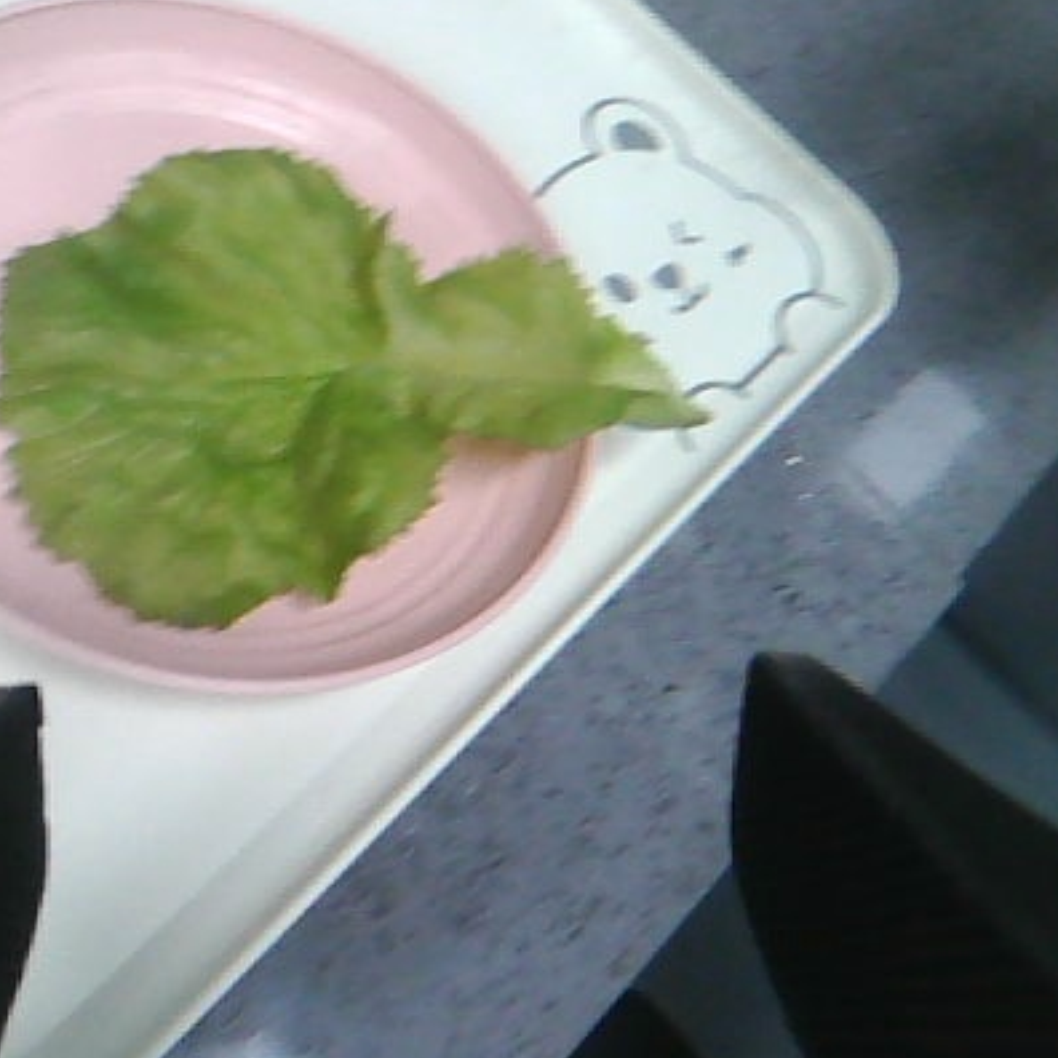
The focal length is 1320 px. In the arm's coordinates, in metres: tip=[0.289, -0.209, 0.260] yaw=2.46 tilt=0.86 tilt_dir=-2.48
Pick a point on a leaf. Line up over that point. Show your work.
Leaf: pixel (231, 375)
Going straight down, the gripper lands at: (131, 932)
Error right in the image ≈ 0.011 m
Error up in the image ≈ 0.126 m
Image right, in the arm's axes = (cos(yaw), sin(yaw)) = (cos(2.46), sin(2.46)) = (-0.777, 0.630)
Image up, in the arm's axes = (-sin(yaw), cos(yaw)) = (-0.630, -0.777)
Move = error right × image right + error up × image up = 0.011 × (-0.777, 0.630) + 0.126 × (-0.630, -0.777) = (-0.088, -0.091) m
Target = tip + move = (0.289, -0.209) + (-0.088, -0.091) = (0.201, -0.300) m
Length of the move = √((-0.088)² + (-0.091)²) = 0.127 m
Already lined up (within 0.02 m)? 0.127 ≥ 0.02, so no
